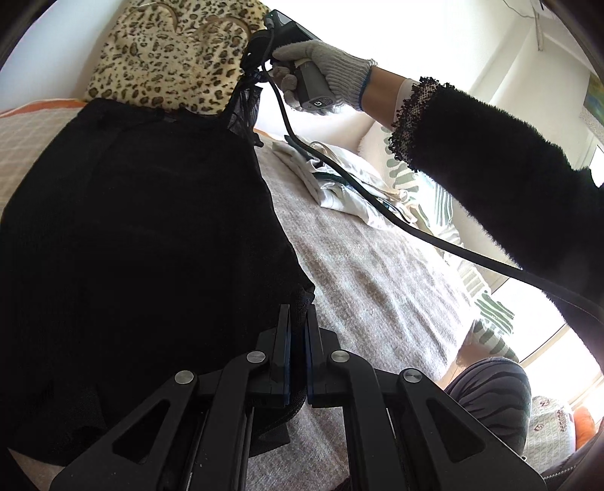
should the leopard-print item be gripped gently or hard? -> gently
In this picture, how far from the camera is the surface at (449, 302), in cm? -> 37.9cm
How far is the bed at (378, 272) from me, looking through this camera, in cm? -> 30.4cm
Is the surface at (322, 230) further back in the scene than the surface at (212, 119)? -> no
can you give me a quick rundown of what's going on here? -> a black piece of clothing is spread out on a bed, with a leopard-print item at the far end and some folded fabric off to the side. a gloved hand is holding a dark device with a cable, and the gripper's black jaws are in the foreground.
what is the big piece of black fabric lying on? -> the bed
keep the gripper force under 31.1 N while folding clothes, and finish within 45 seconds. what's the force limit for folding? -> 31.1 N
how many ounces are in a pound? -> 16 ounces
